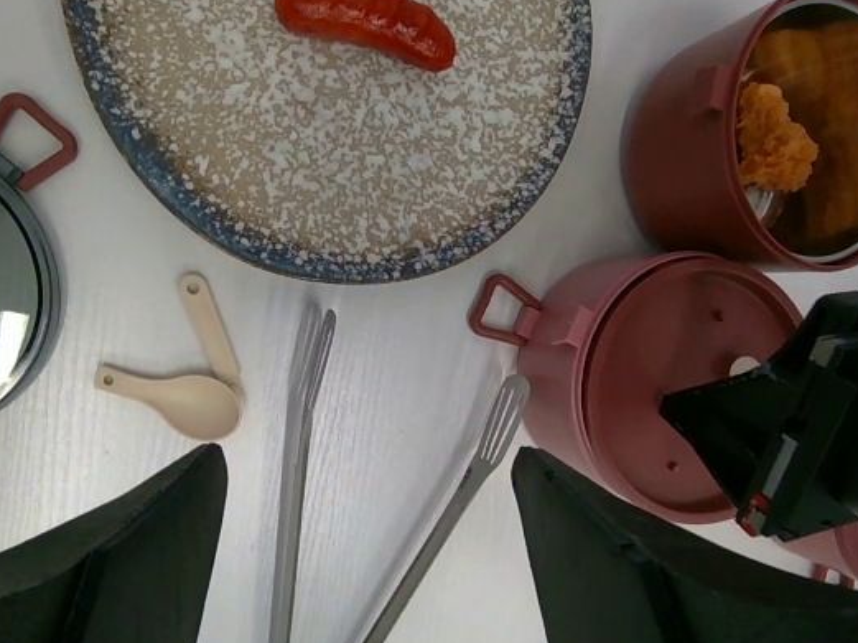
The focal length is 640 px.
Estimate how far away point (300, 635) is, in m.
0.377
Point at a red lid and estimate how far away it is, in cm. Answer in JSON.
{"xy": [697, 315], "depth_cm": 35.4}
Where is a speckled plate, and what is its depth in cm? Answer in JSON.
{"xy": [326, 160], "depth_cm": 34.1}
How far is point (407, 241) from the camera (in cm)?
35.5
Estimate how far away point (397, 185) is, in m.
0.353
